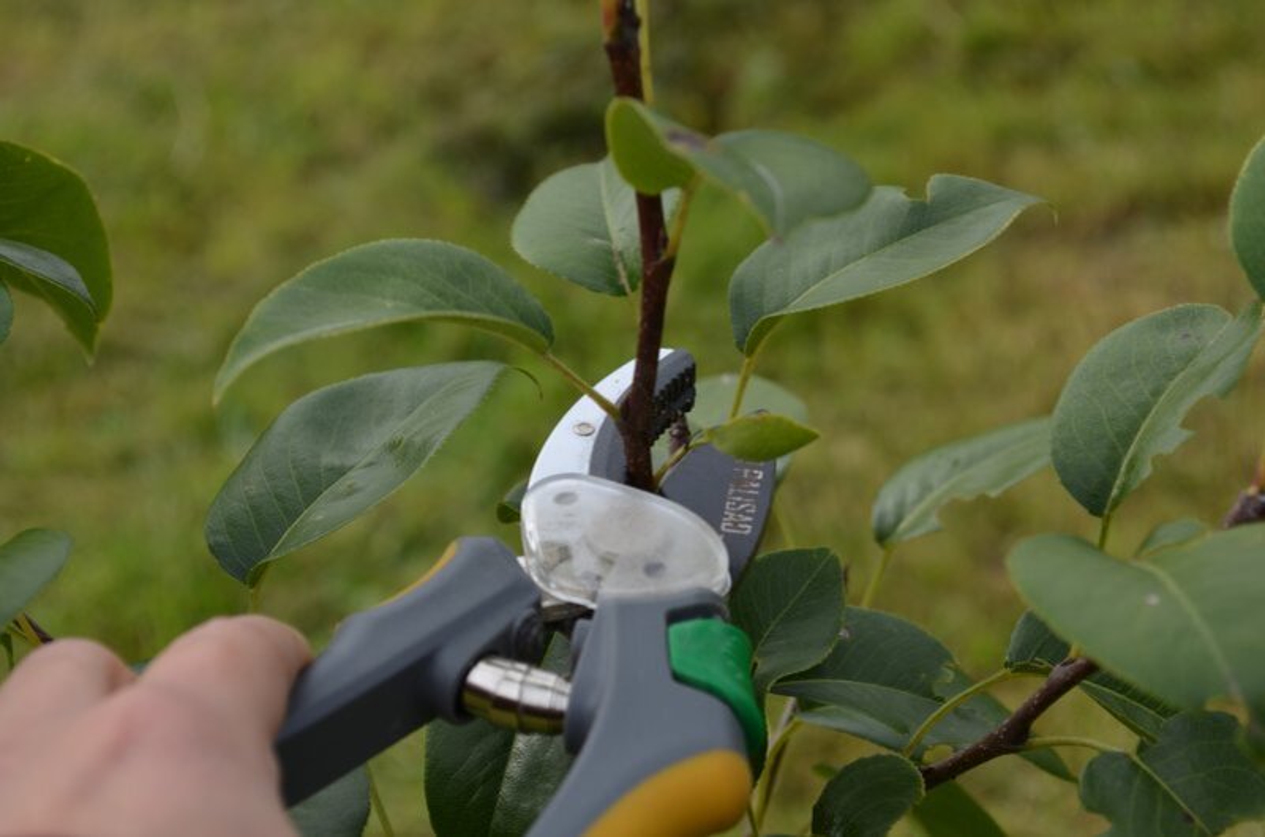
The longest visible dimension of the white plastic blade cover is 49 mm.
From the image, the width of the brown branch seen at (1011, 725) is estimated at 7 mm.
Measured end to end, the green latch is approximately 35 mm.
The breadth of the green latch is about 14 mm.
